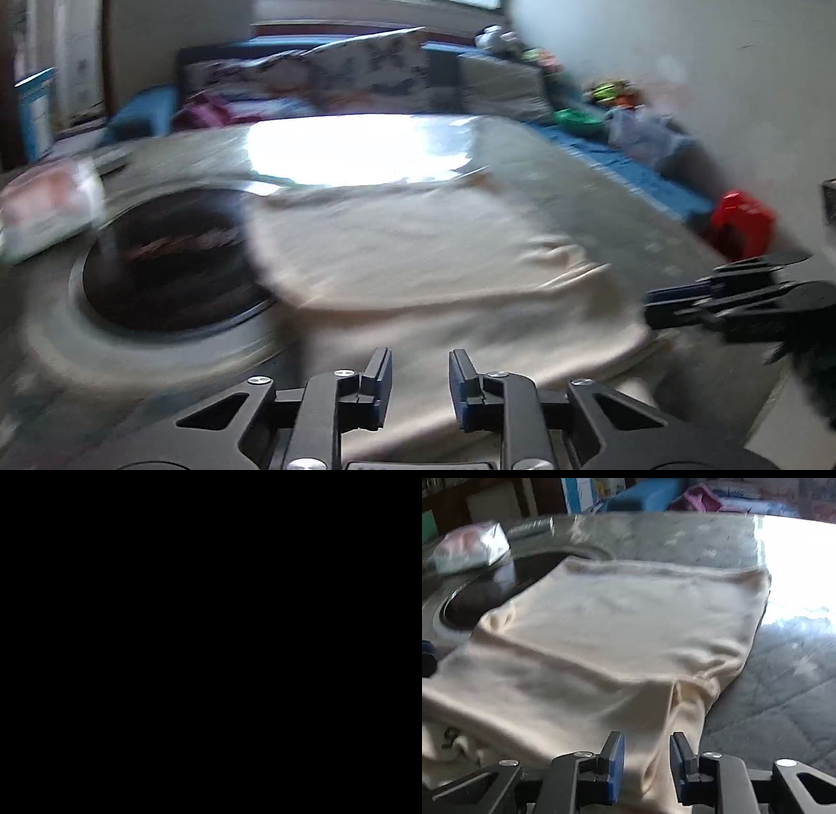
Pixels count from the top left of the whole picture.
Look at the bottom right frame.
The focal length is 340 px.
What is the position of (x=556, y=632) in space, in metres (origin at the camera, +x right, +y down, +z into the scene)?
(-0.071, -0.013, 0.332)

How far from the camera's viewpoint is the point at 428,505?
2170 millimetres

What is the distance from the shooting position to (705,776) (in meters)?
0.093

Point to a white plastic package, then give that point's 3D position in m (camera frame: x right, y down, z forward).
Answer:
(472,547), at (-0.277, -0.174, 0.539)

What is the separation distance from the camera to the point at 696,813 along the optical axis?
17.1 cm

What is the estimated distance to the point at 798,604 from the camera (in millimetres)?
327

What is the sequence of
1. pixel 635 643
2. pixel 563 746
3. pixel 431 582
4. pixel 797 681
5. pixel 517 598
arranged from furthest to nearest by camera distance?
pixel 431 582, pixel 517 598, pixel 635 643, pixel 797 681, pixel 563 746

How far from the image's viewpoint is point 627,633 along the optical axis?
311 millimetres

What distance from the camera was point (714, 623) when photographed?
0.998ft

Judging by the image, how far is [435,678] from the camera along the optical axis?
0.910 feet

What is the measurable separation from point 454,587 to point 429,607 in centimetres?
6.4

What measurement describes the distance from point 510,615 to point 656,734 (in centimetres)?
25.8

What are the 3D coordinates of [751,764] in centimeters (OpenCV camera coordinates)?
(7.4, 7.2, 18.9)

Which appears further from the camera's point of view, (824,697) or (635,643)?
(635,643)

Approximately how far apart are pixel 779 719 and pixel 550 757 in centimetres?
15.2

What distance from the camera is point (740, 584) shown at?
356 mm

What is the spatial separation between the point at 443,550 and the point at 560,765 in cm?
59.8

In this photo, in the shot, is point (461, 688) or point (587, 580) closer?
point (461, 688)

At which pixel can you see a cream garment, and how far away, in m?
[609,652], 0.292 m
